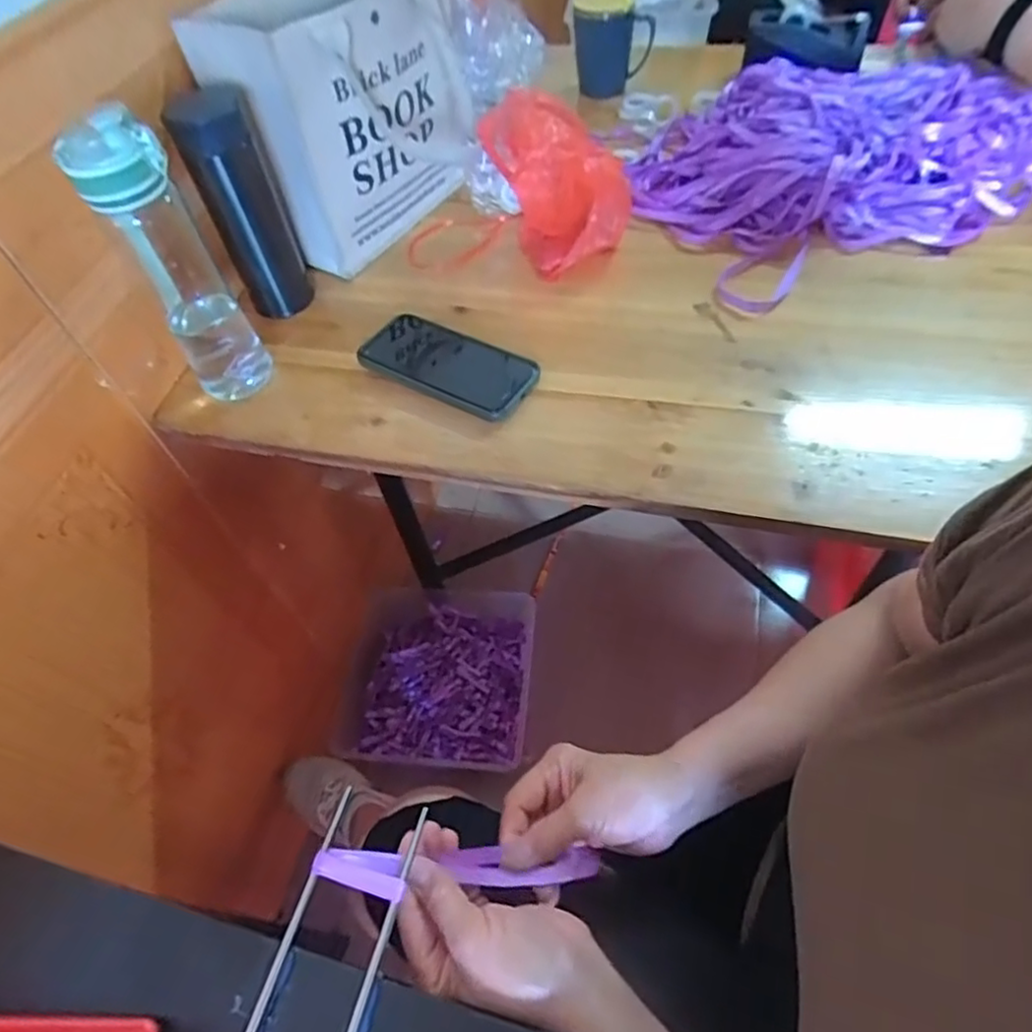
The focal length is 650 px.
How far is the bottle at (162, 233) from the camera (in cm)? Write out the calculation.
Edge pixels: (83, 116), (261, 387)
Actual size ≈ 26.9 cm
Size in pixels = √((261 - 83)² + (387 - 116)²) = 324 px
Distance from the camera = focal length × actual size / size in pixels = 650 × 26.9 / 324 = 54.0 cm
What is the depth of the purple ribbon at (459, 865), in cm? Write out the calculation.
Edge pixels: (312, 872), (599, 868)
Actual size ≈ 16.9 cm
Size in pixels = √((599 - 312)² + (872 - 868)²) = 287 px
Distance from the camera = focal length × actual size / size in pixels = 650 × 16.9 / 287 = 38.3 cm
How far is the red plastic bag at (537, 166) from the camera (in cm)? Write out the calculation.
Edge pixels: (541, 91), (542, 278)
Actual size ≈ 18.8 cm
Size in pixels = √((542 - 541)² + (278 - 91)²) = 187 px
Distance from the camera = focal length × actual size / size in pixels = 650 × 18.8 / 187 = 65.3 cm
